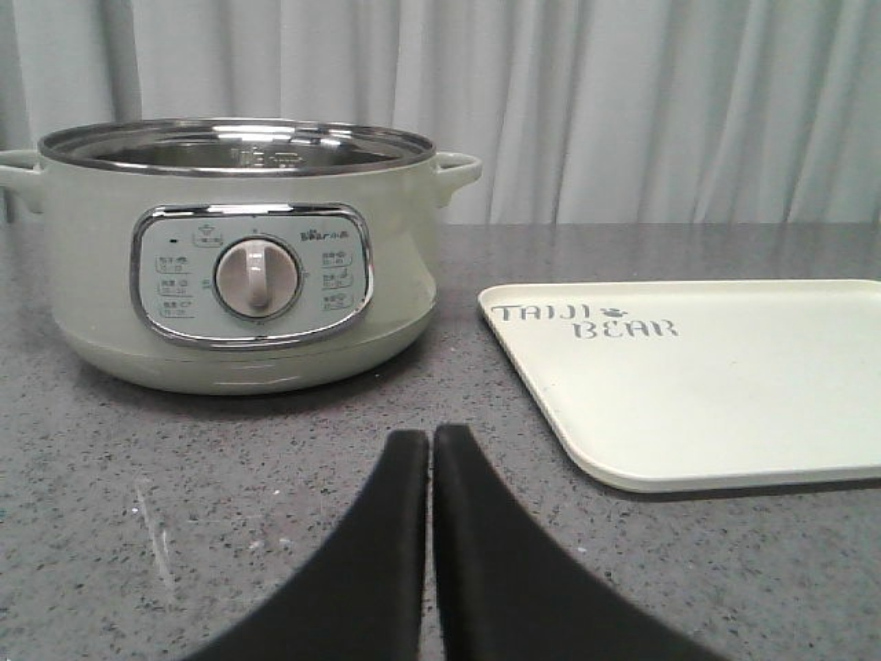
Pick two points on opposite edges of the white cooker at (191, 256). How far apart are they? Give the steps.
Real size: about 22.1 cm
Edge pixels: (48, 256), (435, 256)
Size in the image = 435 - 48 = 387 px
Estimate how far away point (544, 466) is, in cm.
34.1
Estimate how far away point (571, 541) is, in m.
0.292
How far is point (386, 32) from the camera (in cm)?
74.6
